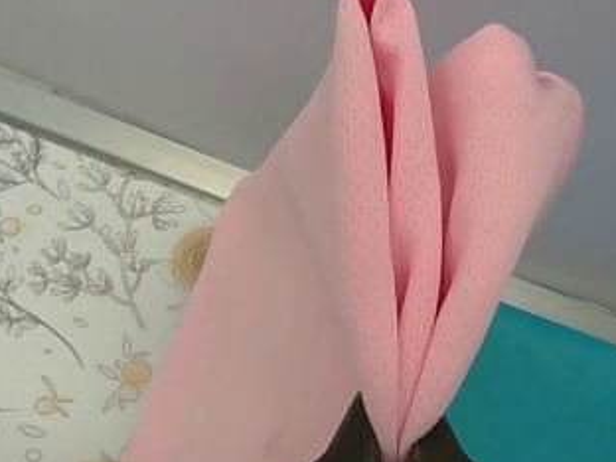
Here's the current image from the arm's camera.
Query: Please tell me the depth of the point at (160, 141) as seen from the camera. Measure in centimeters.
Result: 42.6
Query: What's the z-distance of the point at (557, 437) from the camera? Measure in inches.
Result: 14.5
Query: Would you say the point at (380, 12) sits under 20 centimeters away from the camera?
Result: yes
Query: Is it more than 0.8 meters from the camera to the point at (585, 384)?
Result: no
